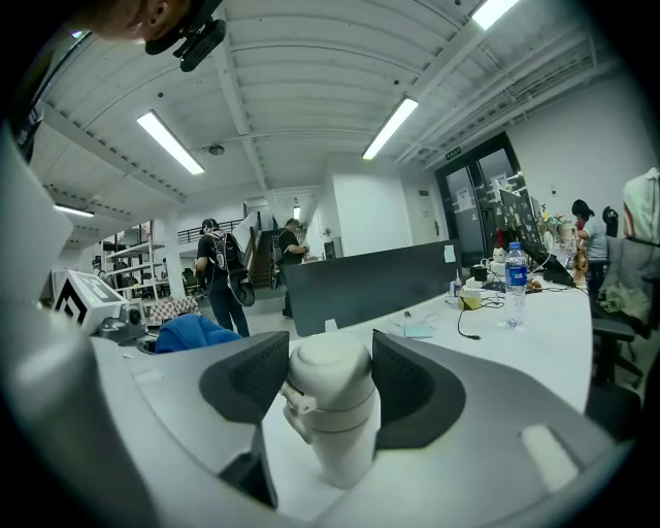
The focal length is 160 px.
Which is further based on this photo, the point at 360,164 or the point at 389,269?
the point at 360,164

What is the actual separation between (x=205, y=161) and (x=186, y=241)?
2.553m

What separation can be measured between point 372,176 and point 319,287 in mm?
2938

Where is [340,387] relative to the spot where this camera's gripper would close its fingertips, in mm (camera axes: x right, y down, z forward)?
(13, 19, -32)

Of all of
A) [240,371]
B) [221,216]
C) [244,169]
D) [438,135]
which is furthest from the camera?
[221,216]

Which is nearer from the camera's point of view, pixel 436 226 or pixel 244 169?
pixel 244 169

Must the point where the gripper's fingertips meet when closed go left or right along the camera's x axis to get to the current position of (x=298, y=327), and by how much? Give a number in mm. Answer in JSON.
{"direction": "left", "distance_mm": 92}

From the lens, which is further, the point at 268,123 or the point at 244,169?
the point at 244,169

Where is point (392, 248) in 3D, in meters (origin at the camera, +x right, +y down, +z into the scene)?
(1.168, -0.232, 2.784)

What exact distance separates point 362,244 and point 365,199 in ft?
2.752

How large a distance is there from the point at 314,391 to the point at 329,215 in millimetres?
3107

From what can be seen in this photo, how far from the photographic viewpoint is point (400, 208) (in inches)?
111.99

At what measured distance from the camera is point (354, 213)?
104.22 inches

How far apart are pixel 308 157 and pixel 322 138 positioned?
21.09 inches

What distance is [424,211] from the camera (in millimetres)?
3014

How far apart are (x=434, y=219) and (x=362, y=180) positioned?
1886mm

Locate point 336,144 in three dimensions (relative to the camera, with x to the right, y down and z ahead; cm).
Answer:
(12.5, -203.5, 238.1)

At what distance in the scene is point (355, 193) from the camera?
2654 mm

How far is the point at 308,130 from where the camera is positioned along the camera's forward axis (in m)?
1.865

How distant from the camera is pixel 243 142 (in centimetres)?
170.7

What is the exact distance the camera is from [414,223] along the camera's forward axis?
9.621 ft

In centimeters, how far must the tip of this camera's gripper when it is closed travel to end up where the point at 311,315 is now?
39.7

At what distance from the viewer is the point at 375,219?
8.922 ft

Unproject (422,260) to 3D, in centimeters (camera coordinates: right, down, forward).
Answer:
(38.4, 0.0, 59.3)

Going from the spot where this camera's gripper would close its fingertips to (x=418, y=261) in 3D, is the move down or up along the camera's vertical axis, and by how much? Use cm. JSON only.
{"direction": "up", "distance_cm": 4.9}

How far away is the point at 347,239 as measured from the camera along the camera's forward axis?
262.7 centimetres

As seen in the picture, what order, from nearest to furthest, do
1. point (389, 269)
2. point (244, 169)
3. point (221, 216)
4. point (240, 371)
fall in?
point (240, 371)
point (389, 269)
point (244, 169)
point (221, 216)
